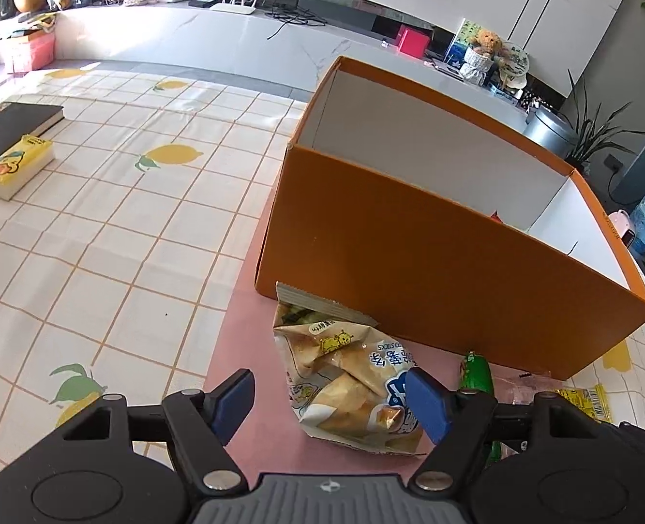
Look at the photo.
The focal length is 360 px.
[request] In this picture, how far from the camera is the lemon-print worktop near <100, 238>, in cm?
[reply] The depth is 23.5 cm.
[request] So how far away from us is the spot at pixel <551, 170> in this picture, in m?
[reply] That's 0.339 m.
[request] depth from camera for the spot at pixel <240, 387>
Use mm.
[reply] Estimated at 114 mm.
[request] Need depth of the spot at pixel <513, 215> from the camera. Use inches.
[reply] That's 15.5 in.
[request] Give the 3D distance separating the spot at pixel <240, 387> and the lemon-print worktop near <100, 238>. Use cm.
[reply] I'd say 19.5 cm.
